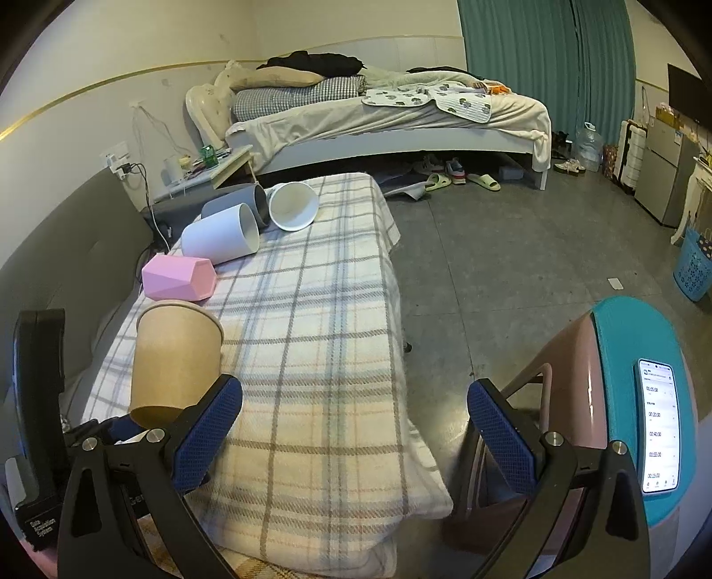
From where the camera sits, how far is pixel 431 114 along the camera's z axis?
1.197m

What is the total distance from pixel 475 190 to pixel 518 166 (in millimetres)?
535

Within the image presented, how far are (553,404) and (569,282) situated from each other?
91.0cm

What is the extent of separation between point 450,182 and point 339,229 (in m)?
1.477

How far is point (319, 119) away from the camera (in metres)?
1.291

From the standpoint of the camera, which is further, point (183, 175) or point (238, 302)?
point (183, 175)

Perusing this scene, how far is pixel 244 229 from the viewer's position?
1.110 ft

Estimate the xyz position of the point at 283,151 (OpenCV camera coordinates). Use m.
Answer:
(-0.419, -0.860, 1.405)

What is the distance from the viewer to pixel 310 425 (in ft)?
0.614

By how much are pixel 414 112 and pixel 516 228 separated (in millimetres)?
811

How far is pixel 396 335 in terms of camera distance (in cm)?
24.0

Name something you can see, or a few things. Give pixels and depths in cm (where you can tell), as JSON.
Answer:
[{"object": "bed", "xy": [392, 120], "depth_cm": 125.4}, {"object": "phone", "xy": [659, 428]}, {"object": "grey cup", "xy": [239, 197], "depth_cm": 36.5}, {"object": "blanket", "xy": [321, 339], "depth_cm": 24.3}]

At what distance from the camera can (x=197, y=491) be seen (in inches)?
5.86

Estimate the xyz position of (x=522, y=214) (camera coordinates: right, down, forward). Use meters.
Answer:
(0.901, -0.455, 1.235)

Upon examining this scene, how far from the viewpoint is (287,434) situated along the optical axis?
18.4 centimetres

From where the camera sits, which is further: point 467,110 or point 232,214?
point 467,110

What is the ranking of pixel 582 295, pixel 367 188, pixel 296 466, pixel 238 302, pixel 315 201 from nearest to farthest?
pixel 296 466 → pixel 238 302 → pixel 315 201 → pixel 367 188 → pixel 582 295

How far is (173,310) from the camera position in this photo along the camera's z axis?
188mm
